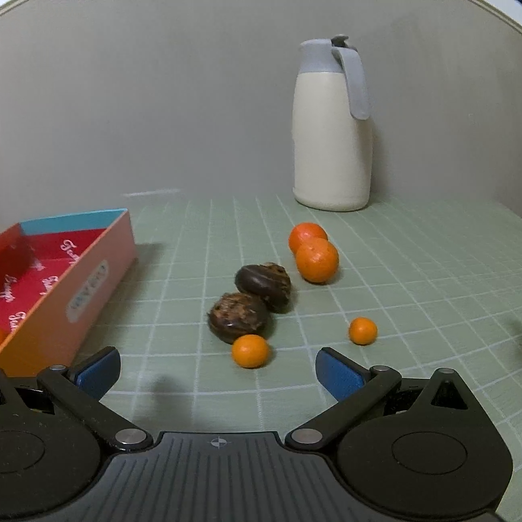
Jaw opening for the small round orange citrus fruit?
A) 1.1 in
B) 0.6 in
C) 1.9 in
A
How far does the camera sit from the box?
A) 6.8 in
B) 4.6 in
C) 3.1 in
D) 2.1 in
A
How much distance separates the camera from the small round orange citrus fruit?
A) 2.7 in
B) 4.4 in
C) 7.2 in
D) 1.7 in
C
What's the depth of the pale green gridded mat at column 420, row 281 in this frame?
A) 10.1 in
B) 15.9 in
A
